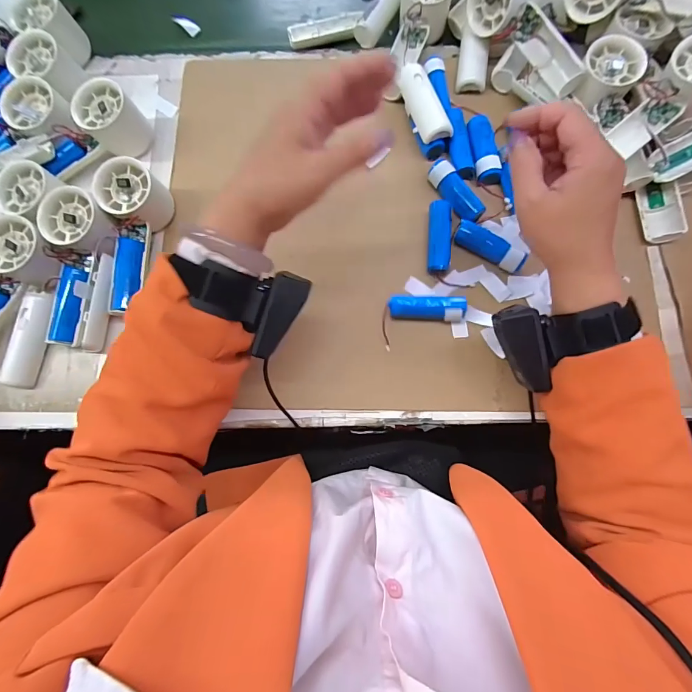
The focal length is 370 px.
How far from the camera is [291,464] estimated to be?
34.5cm

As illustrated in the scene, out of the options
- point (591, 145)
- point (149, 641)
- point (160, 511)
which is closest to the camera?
point (149, 641)

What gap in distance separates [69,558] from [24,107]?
444 mm

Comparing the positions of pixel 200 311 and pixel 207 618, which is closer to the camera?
pixel 207 618

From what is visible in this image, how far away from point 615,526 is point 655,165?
13.34 inches

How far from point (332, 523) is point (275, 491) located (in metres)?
0.06

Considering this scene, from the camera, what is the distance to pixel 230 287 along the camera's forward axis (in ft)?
0.87

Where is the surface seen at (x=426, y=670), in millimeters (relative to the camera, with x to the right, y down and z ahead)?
(41, 163, 187)

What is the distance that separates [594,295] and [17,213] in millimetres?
503

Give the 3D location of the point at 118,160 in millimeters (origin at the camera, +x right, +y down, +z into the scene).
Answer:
(-220, -180, 360)

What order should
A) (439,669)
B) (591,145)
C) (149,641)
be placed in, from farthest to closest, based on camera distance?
1. (591,145)
2. (439,669)
3. (149,641)

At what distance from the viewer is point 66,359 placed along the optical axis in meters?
0.38

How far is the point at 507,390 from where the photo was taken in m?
0.35

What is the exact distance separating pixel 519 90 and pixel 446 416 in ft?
1.18

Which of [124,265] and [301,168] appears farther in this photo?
[124,265]

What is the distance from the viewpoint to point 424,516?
0.27 metres

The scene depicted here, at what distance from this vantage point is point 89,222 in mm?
357

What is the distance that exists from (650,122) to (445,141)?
19.4 centimetres

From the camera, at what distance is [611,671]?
172mm

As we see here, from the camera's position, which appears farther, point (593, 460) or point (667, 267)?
point (667, 267)

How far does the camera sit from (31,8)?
40.9 cm

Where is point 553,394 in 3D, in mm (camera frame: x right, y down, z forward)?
(169, 40, 303)

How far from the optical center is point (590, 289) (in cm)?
26.2
